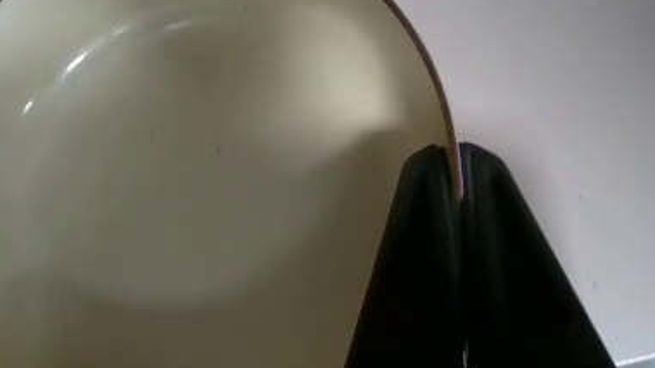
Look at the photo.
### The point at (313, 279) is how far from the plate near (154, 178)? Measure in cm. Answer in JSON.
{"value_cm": 7}

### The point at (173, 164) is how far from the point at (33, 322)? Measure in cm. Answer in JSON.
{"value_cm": 7}

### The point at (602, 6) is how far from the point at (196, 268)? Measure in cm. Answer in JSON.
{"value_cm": 16}

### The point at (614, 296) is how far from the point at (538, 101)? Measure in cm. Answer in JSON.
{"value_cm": 6}

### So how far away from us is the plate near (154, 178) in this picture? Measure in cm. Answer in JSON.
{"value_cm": 21}

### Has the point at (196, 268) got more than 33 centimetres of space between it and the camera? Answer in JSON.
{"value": false}

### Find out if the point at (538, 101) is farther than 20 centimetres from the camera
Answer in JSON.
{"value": false}

